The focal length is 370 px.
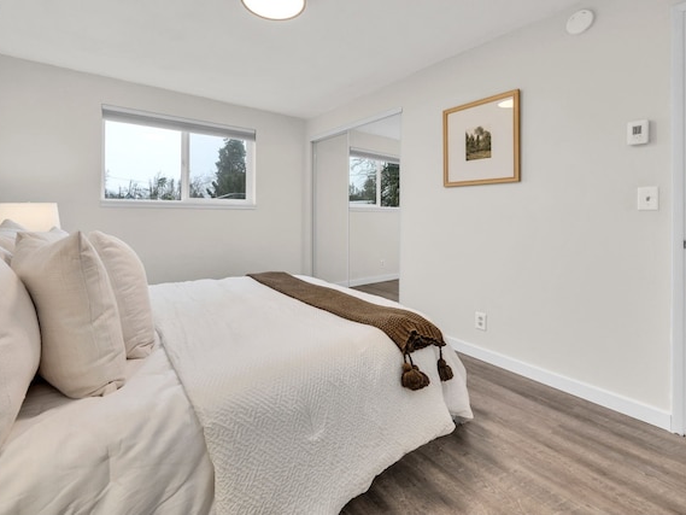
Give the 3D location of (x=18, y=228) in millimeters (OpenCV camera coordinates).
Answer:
(-1730, -154, 1899)

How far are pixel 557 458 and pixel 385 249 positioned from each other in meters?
2.64

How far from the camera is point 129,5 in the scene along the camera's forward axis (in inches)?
86.0

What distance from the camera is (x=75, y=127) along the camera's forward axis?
3.15 m

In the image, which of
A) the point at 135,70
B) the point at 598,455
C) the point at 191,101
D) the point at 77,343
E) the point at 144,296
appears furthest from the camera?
the point at 191,101

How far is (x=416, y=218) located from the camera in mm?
3293

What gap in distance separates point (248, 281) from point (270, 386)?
5.09 ft

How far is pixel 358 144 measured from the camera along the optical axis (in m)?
4.15

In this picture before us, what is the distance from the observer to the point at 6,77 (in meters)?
2.84

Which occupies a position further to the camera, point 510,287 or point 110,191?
point 110,191

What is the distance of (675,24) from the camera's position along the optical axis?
6.15ft

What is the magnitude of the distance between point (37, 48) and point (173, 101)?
1.11 meters

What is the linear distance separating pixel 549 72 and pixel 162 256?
356 cm

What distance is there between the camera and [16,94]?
2.89m

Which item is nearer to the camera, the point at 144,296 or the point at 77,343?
the point at 77,343

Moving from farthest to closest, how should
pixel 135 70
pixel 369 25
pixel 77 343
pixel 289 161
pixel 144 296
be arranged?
pixel 289 161 → pixel 135 70 → pixel 369 25 → pixel 144 296 → pixel 77 343

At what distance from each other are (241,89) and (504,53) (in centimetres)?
235

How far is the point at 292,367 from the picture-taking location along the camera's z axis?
123cm

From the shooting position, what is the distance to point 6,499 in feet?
2.46

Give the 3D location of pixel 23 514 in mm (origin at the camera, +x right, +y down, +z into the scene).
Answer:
(-686, 551, 765)

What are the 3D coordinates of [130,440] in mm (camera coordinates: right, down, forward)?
(-536, 462, 910)

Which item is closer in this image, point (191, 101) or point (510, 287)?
point (510, 287)

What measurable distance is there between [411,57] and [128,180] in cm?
286
